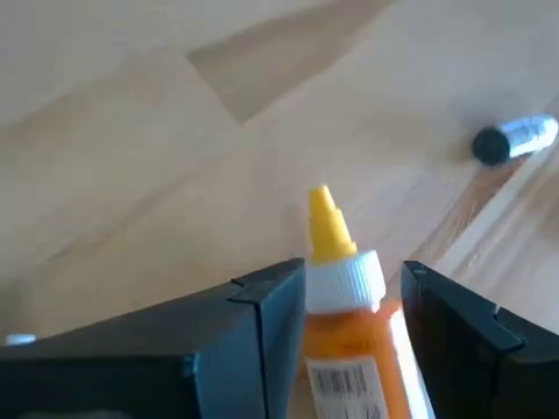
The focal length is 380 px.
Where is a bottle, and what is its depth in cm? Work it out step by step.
Position in the image: (506, 141)
Edge pixels: (511, 121), (519, 155)
Span in the image = √((519 - 511)² + (155 - 121)²) = 35 px
Physical span ≈ 1.6 cm
Depth = focal length × physical span / span in the image = 380 × 1.6 / 35 = 17.4 cm
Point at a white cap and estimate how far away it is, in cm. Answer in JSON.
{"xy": [345, 283], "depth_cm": 11.5}
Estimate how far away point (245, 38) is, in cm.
14.5
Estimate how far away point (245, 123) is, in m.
0.141
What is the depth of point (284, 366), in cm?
7.8
